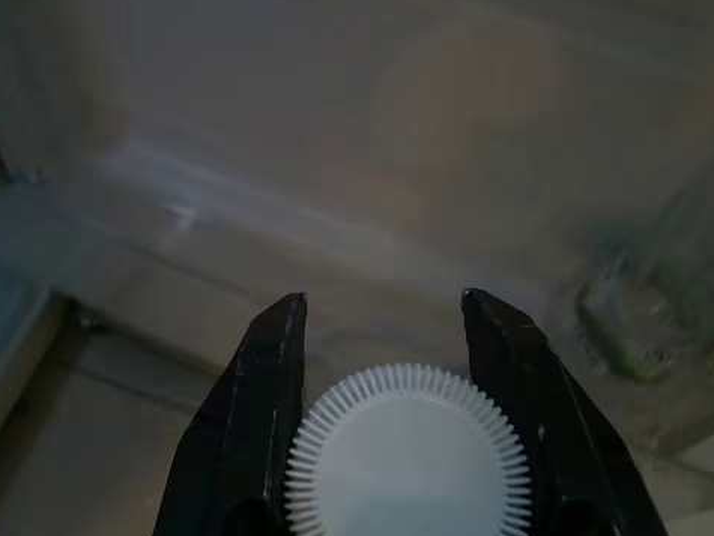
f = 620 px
distance from camera to the point at (x=331, y=419) ... 76 millimeters
3D dist the point at (x=260, y=485) to the point at (x=331, y=419) ... 12 millimeters
the point at (x=466, y=403) camera range ... 77 millimeters
depth reading for the point at (x=448, y=380) ... 79 millimeters
camera range to the point at (x=525, y=481) ... 74 millimeters
the point at (x=260, y=485) depth estimate ... 69 millimeters
